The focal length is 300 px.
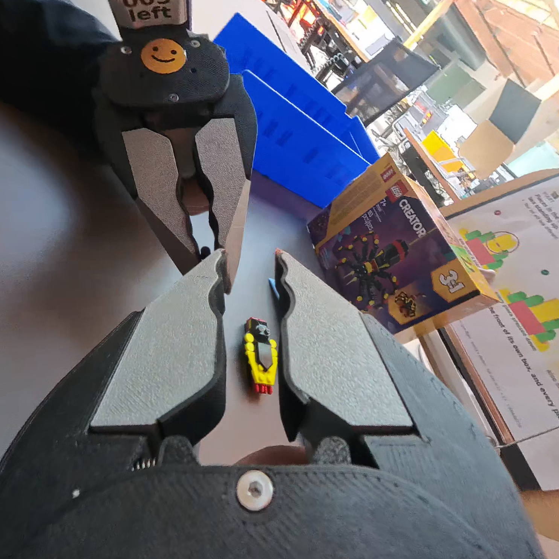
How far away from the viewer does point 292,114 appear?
373 millimetres

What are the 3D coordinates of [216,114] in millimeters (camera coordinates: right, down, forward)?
(-38, -97, 175)

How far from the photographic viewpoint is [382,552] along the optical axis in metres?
0.045

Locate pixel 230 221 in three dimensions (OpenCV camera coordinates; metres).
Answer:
(-0.027, -0.031, 0.159)

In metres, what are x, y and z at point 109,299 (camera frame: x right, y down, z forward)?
(-0.119, 0.013, 0.200)

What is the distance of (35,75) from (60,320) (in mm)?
186

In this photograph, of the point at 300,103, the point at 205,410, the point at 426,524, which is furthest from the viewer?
the point at 300,103

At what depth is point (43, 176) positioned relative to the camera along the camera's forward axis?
0.216 metres

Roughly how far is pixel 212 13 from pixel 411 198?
80.8 cm

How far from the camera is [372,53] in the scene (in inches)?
164.51

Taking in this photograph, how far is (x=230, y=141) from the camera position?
173 millimetres

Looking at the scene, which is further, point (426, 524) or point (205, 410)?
point (205, 410)

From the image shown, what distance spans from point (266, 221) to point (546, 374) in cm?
32.3

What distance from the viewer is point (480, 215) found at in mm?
397

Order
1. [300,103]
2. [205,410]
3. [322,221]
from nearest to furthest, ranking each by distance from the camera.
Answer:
[205,410]
[322,221]
[300,103]

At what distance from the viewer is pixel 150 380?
0.070 meters

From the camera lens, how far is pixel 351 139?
1.946 feet

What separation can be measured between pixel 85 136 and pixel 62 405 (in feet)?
0.905

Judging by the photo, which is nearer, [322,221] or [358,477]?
[358,477]

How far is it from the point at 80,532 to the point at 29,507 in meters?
0.013

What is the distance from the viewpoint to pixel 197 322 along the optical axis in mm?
89

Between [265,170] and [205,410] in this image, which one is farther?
[265,170]

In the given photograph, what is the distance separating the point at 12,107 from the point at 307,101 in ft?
1.525
